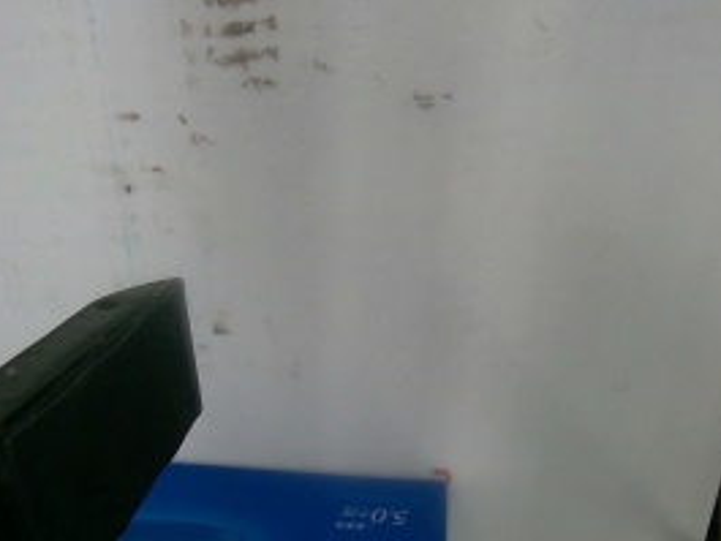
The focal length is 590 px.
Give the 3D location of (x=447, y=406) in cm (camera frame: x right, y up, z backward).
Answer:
(4.4, -6.8, -29.1)

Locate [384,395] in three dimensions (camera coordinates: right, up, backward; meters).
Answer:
(0.013, -0.062, -0.294)

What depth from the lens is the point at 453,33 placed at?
0.770 ft

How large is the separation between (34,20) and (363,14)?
13.5 centimetres

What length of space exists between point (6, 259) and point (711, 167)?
1.058 ft

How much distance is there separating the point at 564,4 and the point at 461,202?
8.9 cm

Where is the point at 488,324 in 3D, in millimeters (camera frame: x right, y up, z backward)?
(61, -26, -274)

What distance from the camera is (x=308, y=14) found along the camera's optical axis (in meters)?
0.24

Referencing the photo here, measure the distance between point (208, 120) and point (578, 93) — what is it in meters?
0.16

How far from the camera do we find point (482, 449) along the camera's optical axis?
0.973 feet

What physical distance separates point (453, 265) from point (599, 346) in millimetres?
81

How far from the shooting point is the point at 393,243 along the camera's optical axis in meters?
0.27

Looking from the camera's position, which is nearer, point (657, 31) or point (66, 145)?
point (657, 31)

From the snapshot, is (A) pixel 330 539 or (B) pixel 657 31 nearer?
(B) pixel 657 31

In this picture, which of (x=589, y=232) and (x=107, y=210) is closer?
(x=589, y=232)

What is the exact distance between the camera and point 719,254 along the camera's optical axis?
9.75 inches

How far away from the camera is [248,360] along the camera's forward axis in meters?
0.30

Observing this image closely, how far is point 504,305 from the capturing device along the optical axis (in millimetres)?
269

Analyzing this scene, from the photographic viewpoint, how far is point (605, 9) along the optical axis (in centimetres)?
22.3

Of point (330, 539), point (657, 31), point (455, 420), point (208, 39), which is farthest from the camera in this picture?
point (455, 420)

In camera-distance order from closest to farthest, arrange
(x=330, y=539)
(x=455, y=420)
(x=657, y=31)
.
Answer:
(x=657, y=31) → (x=330, y=539) → (x=455, y=420)

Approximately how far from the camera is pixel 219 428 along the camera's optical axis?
31.3cm

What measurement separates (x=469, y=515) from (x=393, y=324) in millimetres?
119
